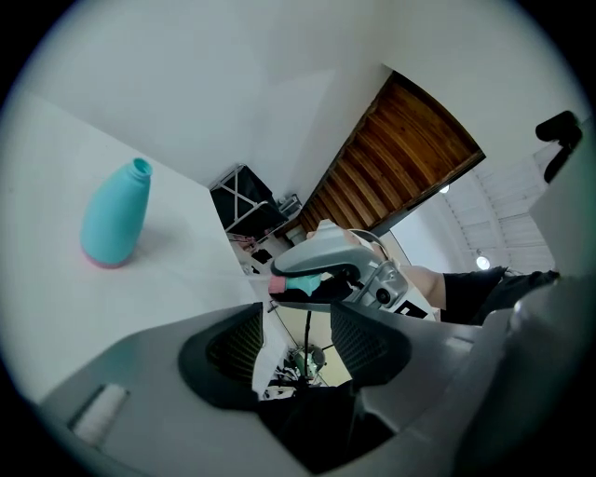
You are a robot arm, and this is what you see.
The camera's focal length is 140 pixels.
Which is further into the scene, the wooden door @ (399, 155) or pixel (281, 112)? the wooden door @ (399, 155)
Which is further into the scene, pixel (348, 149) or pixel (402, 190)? pixel (348, 149)
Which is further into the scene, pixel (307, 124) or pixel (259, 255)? pixel (259, 255)
